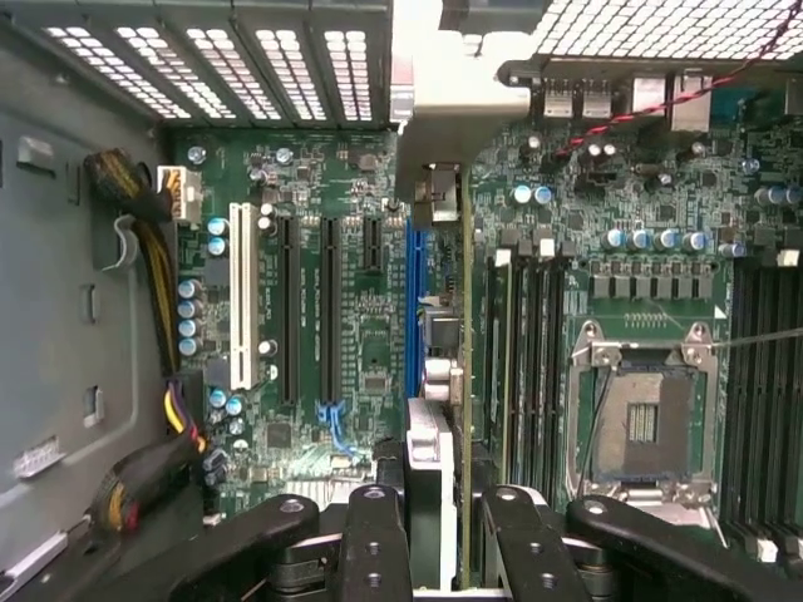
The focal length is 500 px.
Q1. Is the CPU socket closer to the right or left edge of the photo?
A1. Right.

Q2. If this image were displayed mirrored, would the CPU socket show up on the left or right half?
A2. Left.

